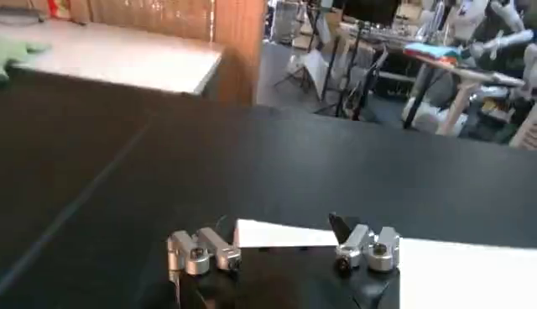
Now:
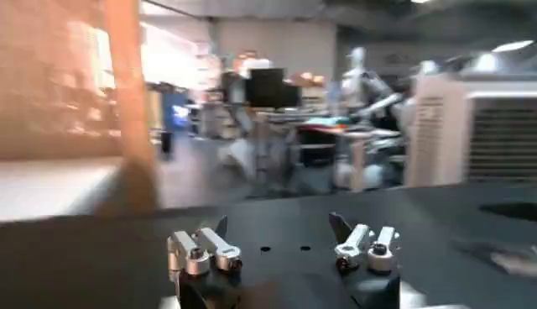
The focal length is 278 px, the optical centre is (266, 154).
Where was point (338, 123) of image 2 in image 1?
[447, 56]
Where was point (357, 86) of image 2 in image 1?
[482, 12]
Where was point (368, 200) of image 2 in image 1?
[520, 157]
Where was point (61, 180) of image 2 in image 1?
[174, 56]
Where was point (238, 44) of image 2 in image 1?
out of view
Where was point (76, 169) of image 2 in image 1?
[183, 48]
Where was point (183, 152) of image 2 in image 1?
hidden
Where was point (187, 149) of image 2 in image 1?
hidden
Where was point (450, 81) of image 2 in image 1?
out of view
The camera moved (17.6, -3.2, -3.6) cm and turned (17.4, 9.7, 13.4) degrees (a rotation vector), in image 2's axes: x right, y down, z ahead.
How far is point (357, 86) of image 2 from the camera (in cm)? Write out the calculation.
In image 1: (482, 12)
Lens distortion: small
Corrected for the turn = (482, 12) rotated by (-17.4, -9.7, -13.4) degrees = (375, 83)
Shift in x = 375 − 357 = 18 px
Pixels from centre = 375 − 266 = 109 px
Depth = (focal length × move right − pixels from centre × move ahead) / shift = (278 × 17.6 − 109 × (-3.6)) / 18 = (4892.8 − (-392.4)) / 18 = 5285.2 / 18 = 293.6 cm
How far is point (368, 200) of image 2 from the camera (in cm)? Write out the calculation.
In image 1: (520, 157)
Lens distortion: small
Corrected for the turn = (520, 157) rotated by (-17.4, -9.7, -13.4) degrees = (452, 189)
Shift in x = 452 − 368 = 84 px
Pixels from centre = 452 − 266 = 186 px
Depth = (focal length × move right − pixels from centre × move ahead) / shift = (278 × 17.6 − 186 × (-3.6)) / 84 = (4892.8 − (-669.6)) / 84 = 5562.4 / 84 = 66.2 cm
